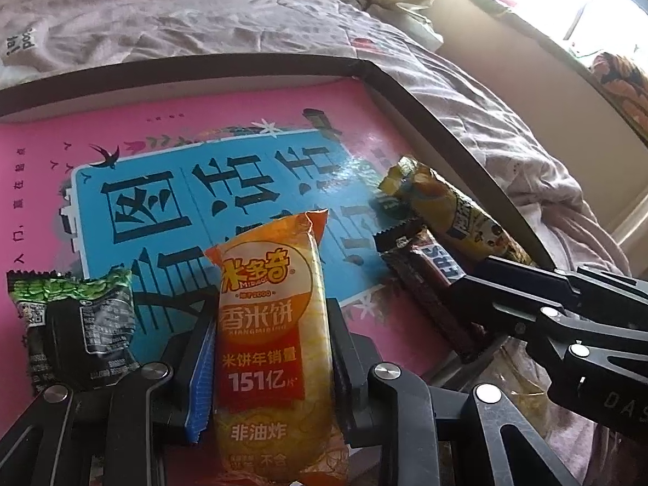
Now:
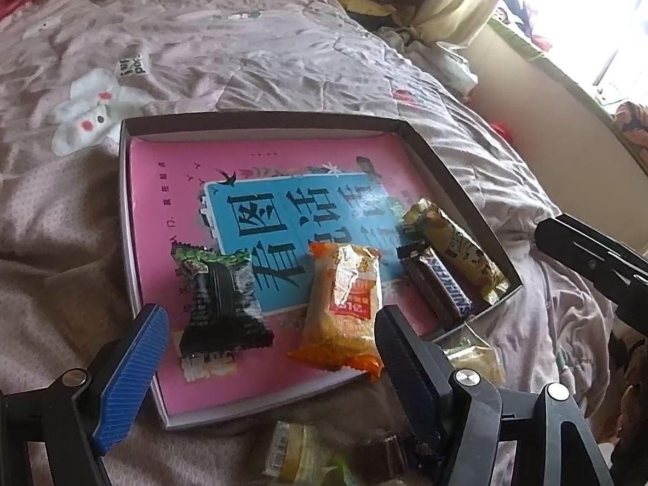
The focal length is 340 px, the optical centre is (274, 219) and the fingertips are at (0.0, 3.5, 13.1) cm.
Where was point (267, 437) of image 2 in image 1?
out of view
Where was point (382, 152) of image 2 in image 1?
[340, 101]
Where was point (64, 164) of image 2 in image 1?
out of view
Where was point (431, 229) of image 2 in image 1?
[423, 200]
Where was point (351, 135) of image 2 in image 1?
[295, 82]
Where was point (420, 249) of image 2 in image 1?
[410, 232]
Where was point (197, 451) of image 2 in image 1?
out of view
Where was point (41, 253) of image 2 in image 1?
out of view
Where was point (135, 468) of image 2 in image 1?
out of view
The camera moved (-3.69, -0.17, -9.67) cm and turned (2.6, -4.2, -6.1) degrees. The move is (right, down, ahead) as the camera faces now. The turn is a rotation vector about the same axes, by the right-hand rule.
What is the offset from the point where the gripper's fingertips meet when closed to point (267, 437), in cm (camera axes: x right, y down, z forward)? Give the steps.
Match in image 1: out of view, so can't triangulate
Depth by eye ≈ 14.4 cm
Right of the camera ≈ -0.4 cm
Down from the camera ≈ 10.9 cm
Offset = (right, down, depth) - fingertips = (-0.4, 10.9, 14.4) - (0.0, 3.5, 13.1) = (-0.4, 7.4, 1.3) cm
Between the fingers? no
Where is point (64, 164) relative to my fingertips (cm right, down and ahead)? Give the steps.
Match in image 1: out of view, so can't triangulate
Depth by eye ≈ 21.2 cm
Right of the camera ≈ -15.4 cm
Down from the camera ≈ -4.0 cm
Offset = (right, down, depth) - fingertips = (-15.4, -4.0, 21.2) - (0.0, 3.5, 13.1) = (-15.4, -7.5, 8.1) cm
Between the fingers? no
